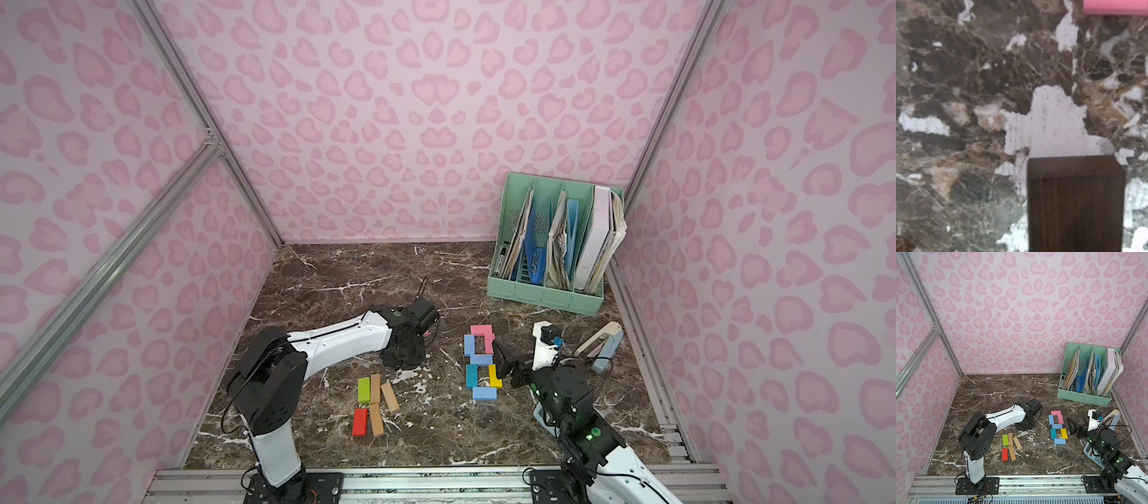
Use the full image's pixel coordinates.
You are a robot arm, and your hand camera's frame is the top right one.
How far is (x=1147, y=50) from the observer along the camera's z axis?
9.2 centimetres

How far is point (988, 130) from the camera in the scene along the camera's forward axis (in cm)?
11.5

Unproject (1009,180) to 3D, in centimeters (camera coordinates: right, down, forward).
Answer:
(-0.4, 2.1, 11.9)

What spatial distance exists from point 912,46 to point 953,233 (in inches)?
3.01

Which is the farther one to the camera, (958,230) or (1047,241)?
(958,230)

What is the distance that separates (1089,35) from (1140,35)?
1.8cm

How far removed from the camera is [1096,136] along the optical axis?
0.105 metres

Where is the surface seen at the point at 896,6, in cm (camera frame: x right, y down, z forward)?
(-4.4, -4.1, 11.1)

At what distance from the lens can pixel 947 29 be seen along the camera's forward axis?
108 mm

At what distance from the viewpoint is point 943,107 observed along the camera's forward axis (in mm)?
117

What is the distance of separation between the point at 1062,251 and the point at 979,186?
5.3cm

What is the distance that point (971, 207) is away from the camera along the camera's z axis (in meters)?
0.127

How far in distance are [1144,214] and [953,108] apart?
89 millimetres

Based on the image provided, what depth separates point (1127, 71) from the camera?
0.315ft

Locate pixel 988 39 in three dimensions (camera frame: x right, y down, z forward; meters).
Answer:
(-0.011, -0.030, 0.106)

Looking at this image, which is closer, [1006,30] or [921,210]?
[1006,30]

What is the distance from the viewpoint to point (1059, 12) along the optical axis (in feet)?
0.318

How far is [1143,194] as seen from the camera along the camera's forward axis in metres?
0.107

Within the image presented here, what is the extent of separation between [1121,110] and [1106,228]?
43 millimetres

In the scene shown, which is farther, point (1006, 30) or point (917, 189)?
point (917, 189)

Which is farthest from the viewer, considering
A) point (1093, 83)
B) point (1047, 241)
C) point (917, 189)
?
point (917, 189)

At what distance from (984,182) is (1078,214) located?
0.179 feet

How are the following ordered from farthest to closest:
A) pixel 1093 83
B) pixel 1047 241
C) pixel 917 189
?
pixel 917 189
pixel 1093 83
pixel 1047 241
